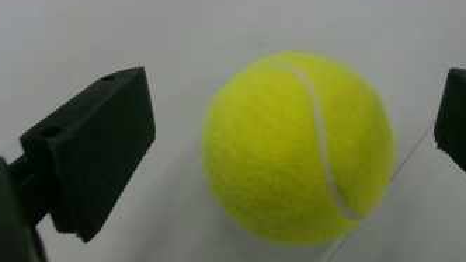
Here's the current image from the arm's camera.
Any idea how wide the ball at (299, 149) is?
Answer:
5.9 centimetres
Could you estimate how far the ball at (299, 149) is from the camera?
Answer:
8.1 centimetres
